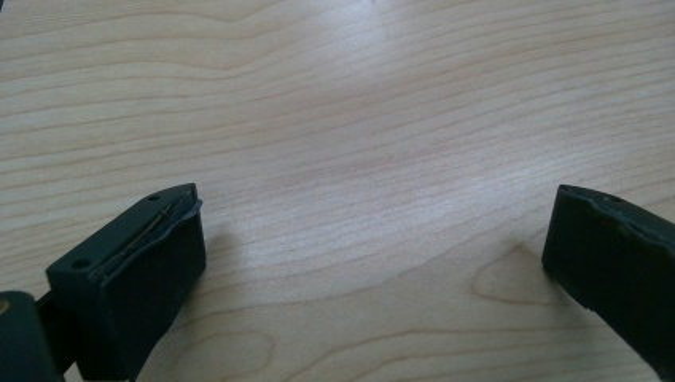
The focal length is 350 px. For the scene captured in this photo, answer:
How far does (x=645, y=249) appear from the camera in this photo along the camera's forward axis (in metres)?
0.060

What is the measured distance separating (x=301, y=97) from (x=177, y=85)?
0.047 meters

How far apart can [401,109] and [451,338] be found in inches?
2.94

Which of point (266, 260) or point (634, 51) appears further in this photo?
point (634, 51)

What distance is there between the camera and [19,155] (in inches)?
4.60

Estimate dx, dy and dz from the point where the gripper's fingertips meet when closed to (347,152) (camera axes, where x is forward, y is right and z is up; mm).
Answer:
(3, -6, 15)

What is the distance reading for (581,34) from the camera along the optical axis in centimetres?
13.4

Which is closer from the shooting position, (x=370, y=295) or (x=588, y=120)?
(x=370, y=295)

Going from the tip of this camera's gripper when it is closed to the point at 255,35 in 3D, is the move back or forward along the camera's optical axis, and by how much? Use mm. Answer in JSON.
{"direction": "forward", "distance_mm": 24}

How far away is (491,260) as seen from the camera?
100 mm

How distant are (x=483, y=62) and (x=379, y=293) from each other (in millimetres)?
94

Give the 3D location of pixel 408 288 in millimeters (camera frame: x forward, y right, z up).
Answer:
(97, 20, -28)

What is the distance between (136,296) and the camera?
2.46 inches

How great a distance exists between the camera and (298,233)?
4.11 inches

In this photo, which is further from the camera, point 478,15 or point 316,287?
point 478,15

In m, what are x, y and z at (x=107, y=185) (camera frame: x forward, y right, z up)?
(0.111, -0.075, 0.002)

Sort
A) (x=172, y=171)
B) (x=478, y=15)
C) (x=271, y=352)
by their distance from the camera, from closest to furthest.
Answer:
(x=271, y=352), (x=172, y=171), (x=478, y=15)

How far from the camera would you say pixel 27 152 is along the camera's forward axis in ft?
0.384

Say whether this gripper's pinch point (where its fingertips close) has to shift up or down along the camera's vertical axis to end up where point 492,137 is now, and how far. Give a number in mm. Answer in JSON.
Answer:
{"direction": "up", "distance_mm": 20}

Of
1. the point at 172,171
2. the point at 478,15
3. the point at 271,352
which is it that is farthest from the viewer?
the point at 478,15

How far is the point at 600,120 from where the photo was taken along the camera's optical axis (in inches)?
4.68

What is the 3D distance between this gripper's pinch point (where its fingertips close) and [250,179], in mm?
38

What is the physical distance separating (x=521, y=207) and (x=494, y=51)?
0.209 feet

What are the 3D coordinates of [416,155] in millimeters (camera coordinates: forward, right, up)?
(114, 26, 12)

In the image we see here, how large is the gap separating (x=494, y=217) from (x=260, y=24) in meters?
0.113

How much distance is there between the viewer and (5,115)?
0.405ft

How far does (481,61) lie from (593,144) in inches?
1.89
